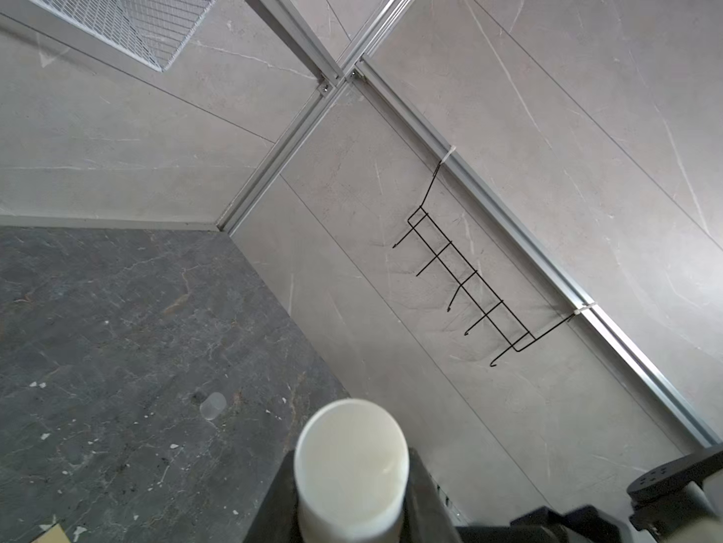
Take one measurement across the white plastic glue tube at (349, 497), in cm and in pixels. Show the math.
Real size ≈ 1.9 cm
Edge pixels: (299, 497), (403, 497)
Size in the image = 403 − 299 = 104 px
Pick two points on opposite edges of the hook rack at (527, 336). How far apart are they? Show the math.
Real size ≈ 35.0 cm
Edge pixels: (420, 204), (535, 342)
Size in the image = √((535 − 420)² + (342 − 204)²) = 180 px
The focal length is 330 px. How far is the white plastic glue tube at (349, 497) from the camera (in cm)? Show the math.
Distance from the camera = focal length × real size / size in the image = 330 × 1.9 / 104 = 6.0 cm
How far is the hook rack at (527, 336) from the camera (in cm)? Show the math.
Distance from the camera = focal length × real size / size in the image = 330 × 35.0 / 180 = 64.2 cm
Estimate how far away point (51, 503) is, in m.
0.293
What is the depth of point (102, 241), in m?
0.515
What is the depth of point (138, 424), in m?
0.386
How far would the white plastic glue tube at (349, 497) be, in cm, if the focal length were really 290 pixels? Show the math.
Distance from the camera = focal length × real size / size in the image = 290 × 1.9 / 104 = 5.3 cm
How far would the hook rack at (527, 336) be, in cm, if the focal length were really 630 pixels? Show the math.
Distance from the camera = focal length × real size / size in the image = 630 × 35.0 / 180 = 122.5 cm
